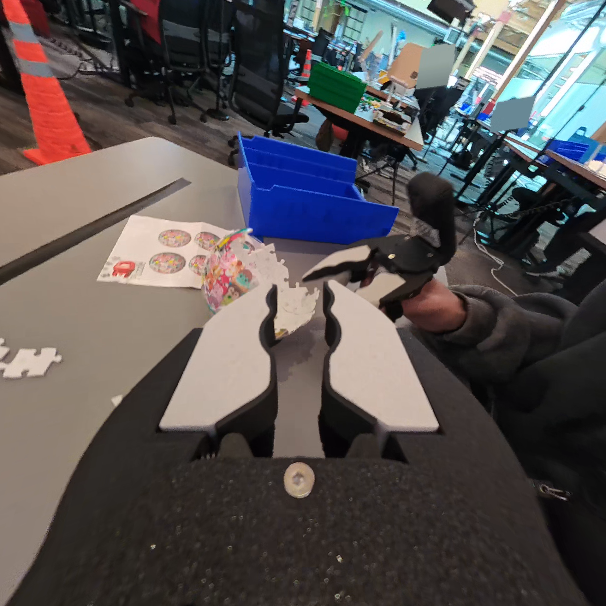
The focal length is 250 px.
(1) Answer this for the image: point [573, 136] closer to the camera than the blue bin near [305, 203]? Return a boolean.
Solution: false
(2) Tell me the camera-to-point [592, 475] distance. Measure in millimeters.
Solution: around 241 mm
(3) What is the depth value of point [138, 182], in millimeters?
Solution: around 462 mm
